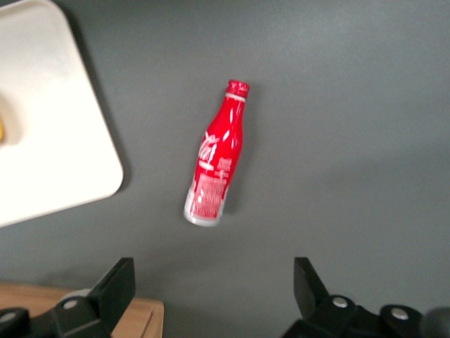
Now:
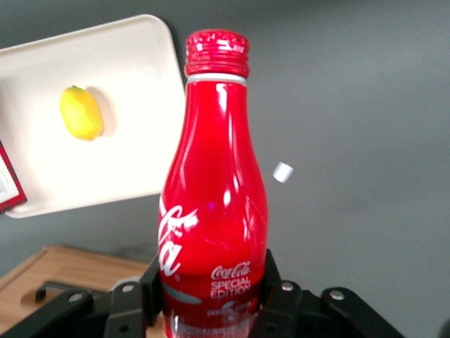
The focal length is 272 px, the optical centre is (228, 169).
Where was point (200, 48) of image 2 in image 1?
moved
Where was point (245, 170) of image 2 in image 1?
moved
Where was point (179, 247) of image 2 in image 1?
moved
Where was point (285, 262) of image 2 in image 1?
[237, 275]
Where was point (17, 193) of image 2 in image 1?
out of view
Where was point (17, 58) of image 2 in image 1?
out of view
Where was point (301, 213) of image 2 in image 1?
[247, 214]
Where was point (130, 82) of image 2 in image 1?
[30, 78]
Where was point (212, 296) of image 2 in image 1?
moved
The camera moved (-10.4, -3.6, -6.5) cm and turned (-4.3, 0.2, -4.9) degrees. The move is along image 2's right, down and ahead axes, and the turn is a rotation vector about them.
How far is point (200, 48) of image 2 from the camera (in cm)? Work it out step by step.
Match in image 1: it moved, so can't triangulate
Depth by eye ≈ 10.7 cm
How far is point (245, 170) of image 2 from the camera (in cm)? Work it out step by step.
Match in image 1: it moved, so can't triangulate
Depth by eye ≈ 11.2 cm
